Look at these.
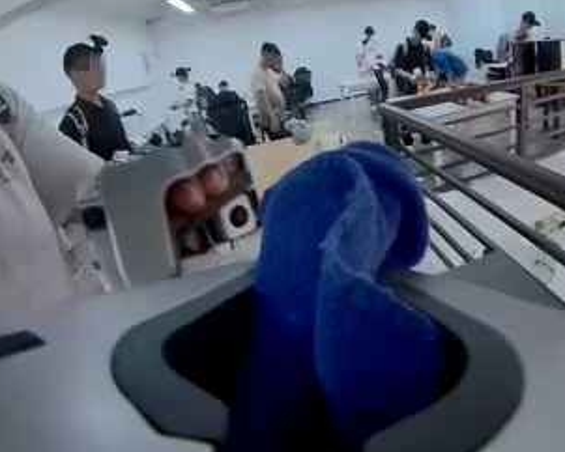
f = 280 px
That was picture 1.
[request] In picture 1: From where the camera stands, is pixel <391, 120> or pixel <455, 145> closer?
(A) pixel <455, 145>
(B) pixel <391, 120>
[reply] A
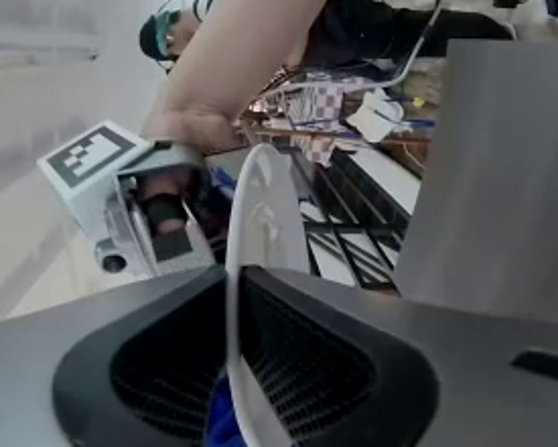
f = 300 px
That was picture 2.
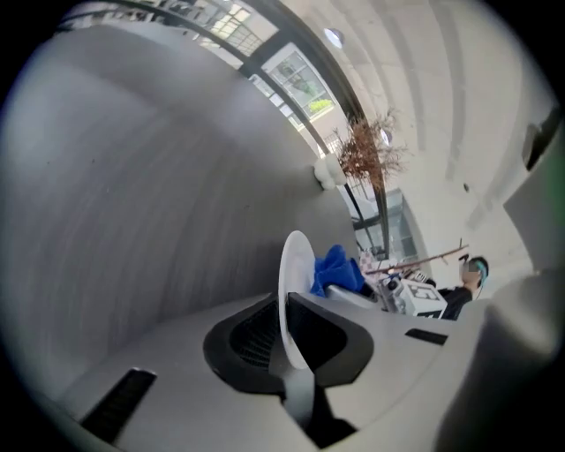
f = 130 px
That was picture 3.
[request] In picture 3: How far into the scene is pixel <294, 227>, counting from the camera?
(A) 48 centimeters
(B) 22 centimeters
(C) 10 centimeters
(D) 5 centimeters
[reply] B
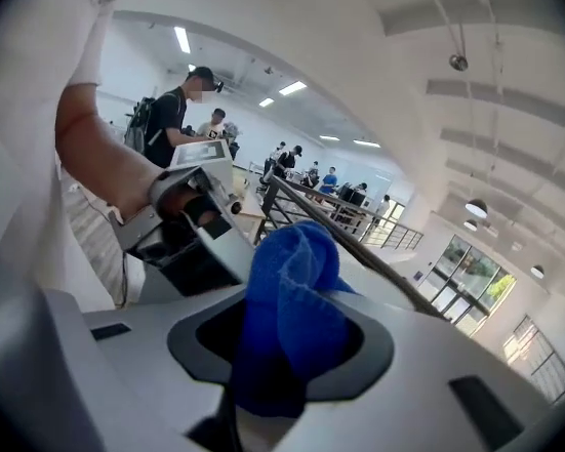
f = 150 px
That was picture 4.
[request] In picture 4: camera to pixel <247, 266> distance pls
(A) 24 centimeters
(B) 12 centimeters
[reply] B
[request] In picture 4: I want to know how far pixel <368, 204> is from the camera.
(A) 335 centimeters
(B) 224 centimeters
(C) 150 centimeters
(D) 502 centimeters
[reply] A
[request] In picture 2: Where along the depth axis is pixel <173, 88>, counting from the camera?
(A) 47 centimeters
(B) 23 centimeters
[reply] B
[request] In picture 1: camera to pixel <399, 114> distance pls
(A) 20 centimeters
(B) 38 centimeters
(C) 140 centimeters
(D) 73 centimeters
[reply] C
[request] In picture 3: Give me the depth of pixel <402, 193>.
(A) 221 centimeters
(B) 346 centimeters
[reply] B
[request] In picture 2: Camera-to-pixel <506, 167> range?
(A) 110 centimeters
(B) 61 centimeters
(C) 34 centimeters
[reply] B
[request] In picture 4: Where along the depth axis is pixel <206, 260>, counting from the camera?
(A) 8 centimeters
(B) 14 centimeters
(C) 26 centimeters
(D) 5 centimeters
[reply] B
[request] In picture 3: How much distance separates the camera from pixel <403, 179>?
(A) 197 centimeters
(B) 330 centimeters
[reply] B
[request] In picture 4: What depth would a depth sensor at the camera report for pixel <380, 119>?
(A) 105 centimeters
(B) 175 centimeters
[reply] B
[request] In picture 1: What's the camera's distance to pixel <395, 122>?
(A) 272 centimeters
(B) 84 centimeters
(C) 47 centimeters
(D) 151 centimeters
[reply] D
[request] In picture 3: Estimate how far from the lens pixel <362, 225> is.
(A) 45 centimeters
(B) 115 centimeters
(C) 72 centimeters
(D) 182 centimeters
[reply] B
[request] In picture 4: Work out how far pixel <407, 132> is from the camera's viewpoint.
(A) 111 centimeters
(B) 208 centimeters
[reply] B
